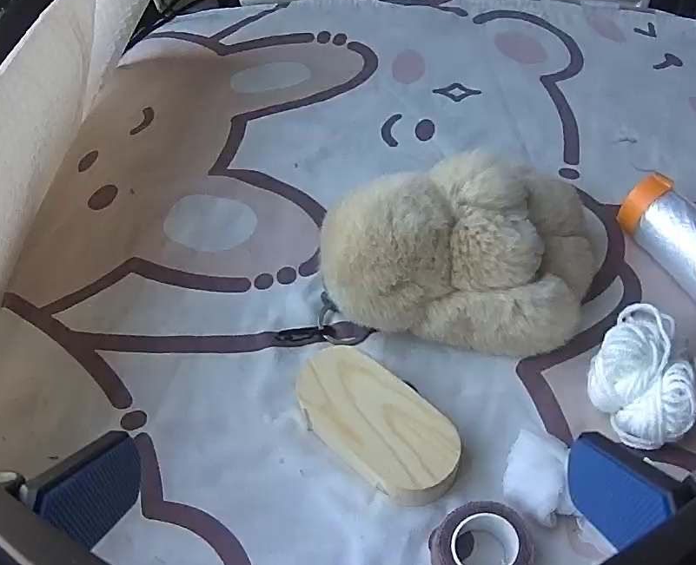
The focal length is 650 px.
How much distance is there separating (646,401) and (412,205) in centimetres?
15.1

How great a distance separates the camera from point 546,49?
1.741 feet

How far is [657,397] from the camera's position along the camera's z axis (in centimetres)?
28.5

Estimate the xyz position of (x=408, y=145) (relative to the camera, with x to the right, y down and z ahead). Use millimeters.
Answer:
(43, -98, 455)

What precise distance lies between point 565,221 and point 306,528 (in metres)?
0.212

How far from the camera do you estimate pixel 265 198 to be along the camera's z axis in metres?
0.429

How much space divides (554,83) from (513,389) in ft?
0.956

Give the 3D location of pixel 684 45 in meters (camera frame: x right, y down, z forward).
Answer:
(0.326, -0.231, 0.538)

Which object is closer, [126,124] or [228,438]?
[228,438]

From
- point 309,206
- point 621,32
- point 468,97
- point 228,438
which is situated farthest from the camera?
point 621,32

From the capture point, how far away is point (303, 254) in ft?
1.301

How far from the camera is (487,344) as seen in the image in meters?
0.332

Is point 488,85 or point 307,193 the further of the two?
point 488,85

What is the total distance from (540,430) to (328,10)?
43.7 cm

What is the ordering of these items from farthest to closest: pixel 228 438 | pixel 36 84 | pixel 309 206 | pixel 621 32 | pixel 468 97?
pixel 621 32
pixel 468 97
pixel 309 206
pixel 36 84
pixel 228 438

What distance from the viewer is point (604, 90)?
19.44 inches

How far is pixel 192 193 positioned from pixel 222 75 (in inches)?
5.80

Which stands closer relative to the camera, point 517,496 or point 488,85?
point 517,496

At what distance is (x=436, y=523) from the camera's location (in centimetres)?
29.1

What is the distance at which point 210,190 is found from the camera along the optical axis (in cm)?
43.7

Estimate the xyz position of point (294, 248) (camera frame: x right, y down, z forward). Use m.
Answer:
(-0.033, -0.021, 0.400)

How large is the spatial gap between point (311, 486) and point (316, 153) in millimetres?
243

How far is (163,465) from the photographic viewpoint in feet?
1.042
